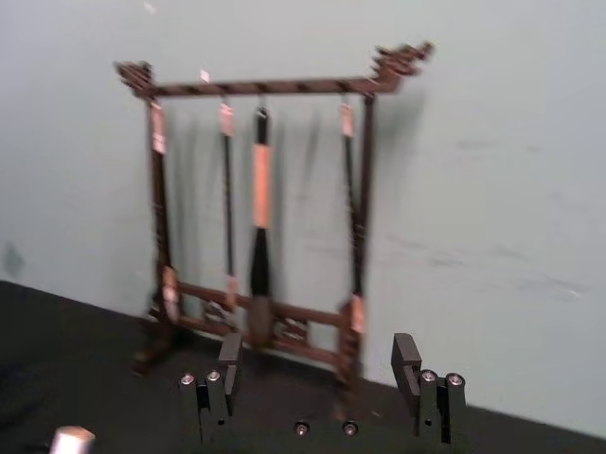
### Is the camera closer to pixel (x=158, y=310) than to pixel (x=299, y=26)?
Nope.

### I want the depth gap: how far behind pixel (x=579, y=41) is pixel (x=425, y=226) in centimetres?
8.3cm.

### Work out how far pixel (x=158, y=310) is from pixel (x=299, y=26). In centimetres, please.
36.9cm.

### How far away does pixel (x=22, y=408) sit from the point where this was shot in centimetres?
40.0cm.

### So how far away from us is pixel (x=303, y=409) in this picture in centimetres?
40.2cm.

